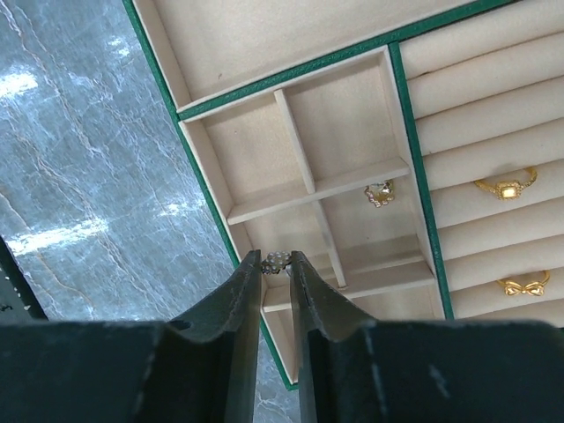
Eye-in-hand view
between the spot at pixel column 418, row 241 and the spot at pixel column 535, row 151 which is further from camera spot at pixel column 418, row 241
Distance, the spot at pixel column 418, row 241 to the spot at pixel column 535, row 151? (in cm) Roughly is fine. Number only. 6
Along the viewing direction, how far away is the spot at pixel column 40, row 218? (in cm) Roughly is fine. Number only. 19
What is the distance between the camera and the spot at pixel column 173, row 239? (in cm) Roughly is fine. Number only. 18
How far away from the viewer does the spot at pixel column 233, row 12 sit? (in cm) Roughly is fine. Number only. 14
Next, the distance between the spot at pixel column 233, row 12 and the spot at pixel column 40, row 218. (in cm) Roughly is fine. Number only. 15
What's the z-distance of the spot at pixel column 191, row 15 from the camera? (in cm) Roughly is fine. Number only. 14
